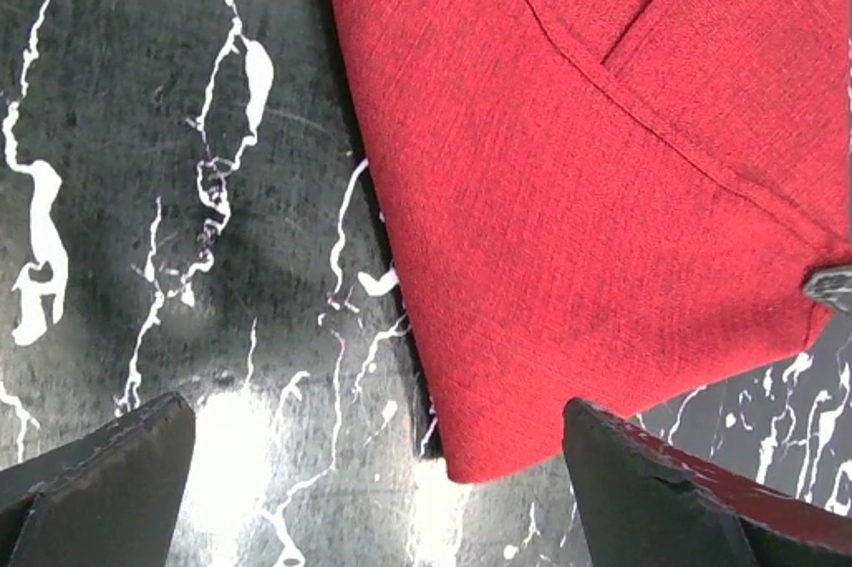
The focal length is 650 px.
What is the remaining forward travel for the fingers to reach the red fabric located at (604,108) in centimeters? Just the number. -> 14.4
distance left right from fingers to the red fabric in centimeters? -> 8.3 right
